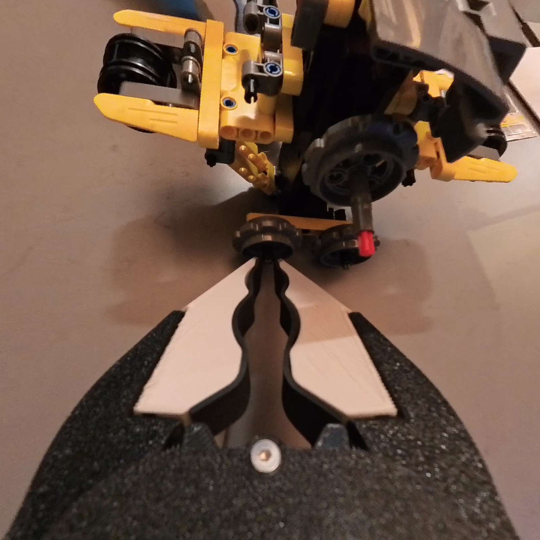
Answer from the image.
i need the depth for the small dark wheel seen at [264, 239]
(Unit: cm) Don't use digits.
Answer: Fourteen centimetres.
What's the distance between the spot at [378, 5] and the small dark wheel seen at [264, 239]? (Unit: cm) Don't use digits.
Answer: Nine centimetres.
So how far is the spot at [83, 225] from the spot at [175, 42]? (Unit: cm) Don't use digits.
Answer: Eleven centimetres.
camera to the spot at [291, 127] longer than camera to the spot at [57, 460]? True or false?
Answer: True.
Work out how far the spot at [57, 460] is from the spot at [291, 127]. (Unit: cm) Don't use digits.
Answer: Thirteen centimetres.
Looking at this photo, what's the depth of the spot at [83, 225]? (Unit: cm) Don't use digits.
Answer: Sixteen centimetres.
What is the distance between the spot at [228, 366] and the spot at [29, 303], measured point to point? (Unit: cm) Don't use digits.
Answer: Thirteen centimetres.
